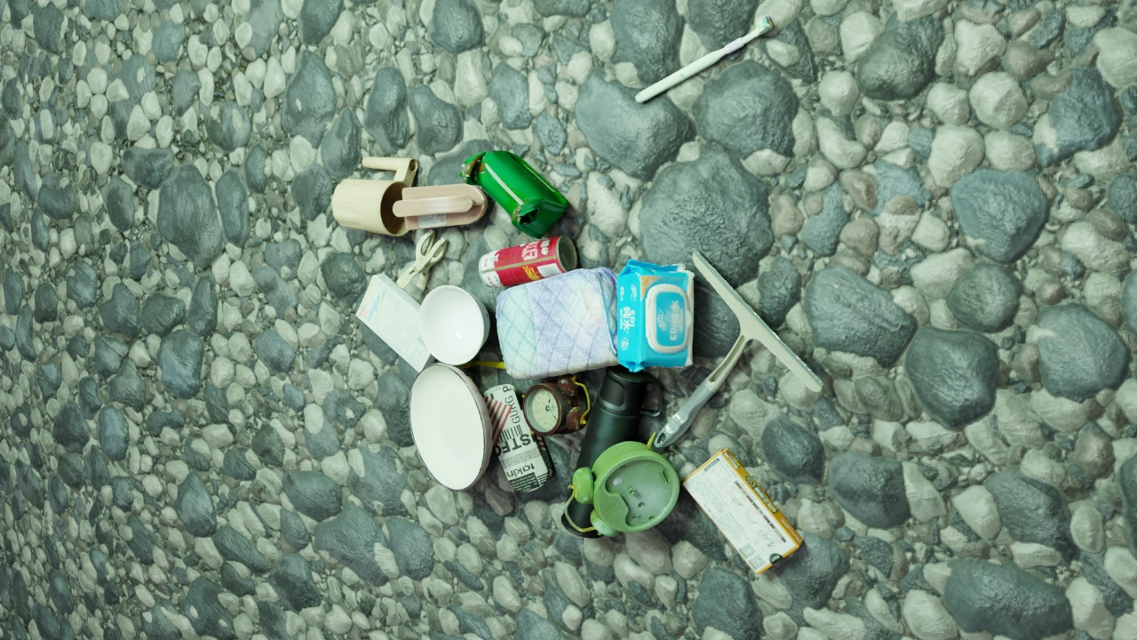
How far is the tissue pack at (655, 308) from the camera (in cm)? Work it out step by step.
Edge pixels: (636, 259), (636, 372)
Actual span across the line of sight ≈ 14.2 cm
Span in pixels = 372 - 259 = 113 px
Focal length ≈ 820 px
Distance from the camera = focal length · actual span / span in pixels = 820 · 14.2 / 113 = 103.0 cm
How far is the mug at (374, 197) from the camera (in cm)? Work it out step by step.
Edge pixels: (336, 186), (413, 185)
Actual span across the line of sight ≈ 11.9 cm
Span in pixels = √((413 - 336)² + (186 - 185)²) = 77 px
Distance from the camera = focal length · actual span / span in pixels = 820 · 11.9 / 77 = 126.7 cm
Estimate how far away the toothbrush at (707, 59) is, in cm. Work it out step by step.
Edge pixels: (637, 102), (772, 19)
Actual span across the line of sight ≈ 19.5 cm
Span in pixels = √((772 - 637)² + (102 - 19)²) = 158 px
Distance from the camera = focal length · actual span / span in pixels = 820 · 19.5 / 158 = 101.2 cm
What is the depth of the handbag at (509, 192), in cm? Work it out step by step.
Edge pixels: (476, 155), (554, 225)
Actual span across the line of sight ≈ 14.3 cm
Span in pixels = √((554 - 476)² + (225 - 155)²) = 105 px
Distance from the camera = focal length · actual span / span in pixels = 820 · 14.3 / 105 = 111.7 cm
